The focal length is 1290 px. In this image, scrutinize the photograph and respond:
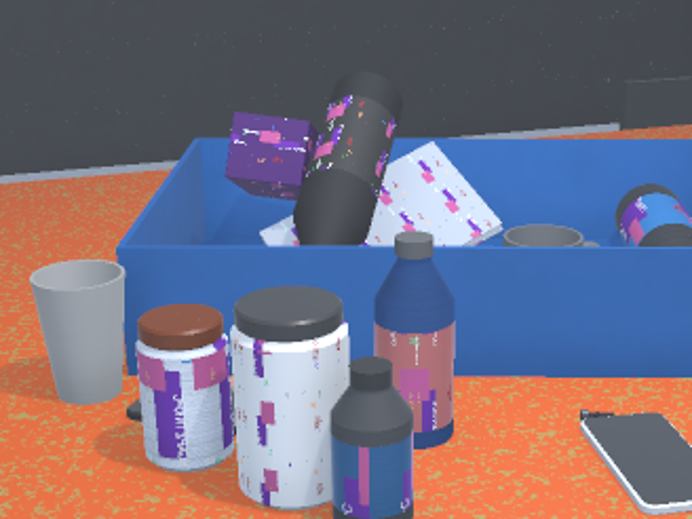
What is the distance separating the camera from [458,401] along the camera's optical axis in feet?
3.574

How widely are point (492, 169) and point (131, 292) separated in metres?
0.514

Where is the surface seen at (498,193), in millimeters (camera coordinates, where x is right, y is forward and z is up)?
(177, 1489, 77)

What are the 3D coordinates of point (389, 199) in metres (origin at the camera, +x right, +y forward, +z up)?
(0.044, 1.321, 0.061)

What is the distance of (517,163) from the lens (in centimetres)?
147.6

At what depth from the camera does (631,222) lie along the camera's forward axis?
1.364 meters

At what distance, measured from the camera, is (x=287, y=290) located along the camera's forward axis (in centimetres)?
93.4

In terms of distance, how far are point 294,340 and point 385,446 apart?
3.72 inches

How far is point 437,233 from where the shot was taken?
1280 mm

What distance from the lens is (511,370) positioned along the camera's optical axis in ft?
3.720

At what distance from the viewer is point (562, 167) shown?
147.5 centimetres

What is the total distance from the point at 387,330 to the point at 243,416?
0.459 feet

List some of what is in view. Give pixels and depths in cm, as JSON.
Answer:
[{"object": "bottle", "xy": [418, 336], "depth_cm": 97.6}, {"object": "phone", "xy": [655, 465], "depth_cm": 95.5}]

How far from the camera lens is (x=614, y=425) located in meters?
1.021
